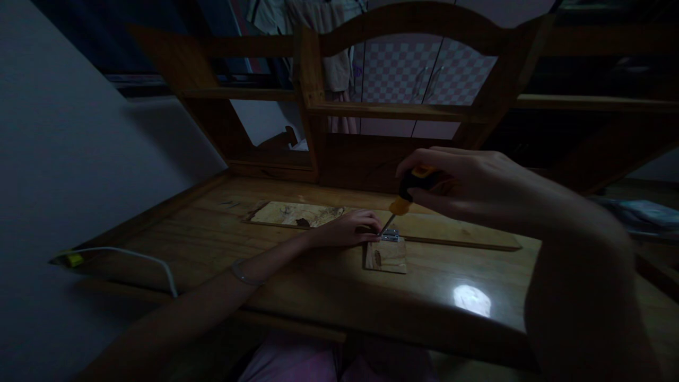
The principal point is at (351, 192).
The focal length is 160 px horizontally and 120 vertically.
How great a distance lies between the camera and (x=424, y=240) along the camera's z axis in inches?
12.49

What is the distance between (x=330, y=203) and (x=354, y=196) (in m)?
0.076

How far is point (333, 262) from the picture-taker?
11.50 inches

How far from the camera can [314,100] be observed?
0.359 meters

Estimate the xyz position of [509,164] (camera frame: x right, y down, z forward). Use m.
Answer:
(0.115, -0.027, 0.120)

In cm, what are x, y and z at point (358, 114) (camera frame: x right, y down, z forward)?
(1.3, -20.9, 33.4)

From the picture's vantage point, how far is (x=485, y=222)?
4.60 inches

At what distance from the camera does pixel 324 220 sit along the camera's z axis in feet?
1.190

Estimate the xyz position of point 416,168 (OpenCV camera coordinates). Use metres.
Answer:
(0.064, -0.031, 0.166)

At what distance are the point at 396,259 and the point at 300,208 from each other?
0.822ft

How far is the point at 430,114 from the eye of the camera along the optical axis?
30.5cm

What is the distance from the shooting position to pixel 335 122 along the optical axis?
3.363ft

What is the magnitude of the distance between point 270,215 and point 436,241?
35.7cm

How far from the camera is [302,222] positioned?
357 millimetres

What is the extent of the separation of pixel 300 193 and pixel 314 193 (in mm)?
40

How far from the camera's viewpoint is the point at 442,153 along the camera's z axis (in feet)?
0.444
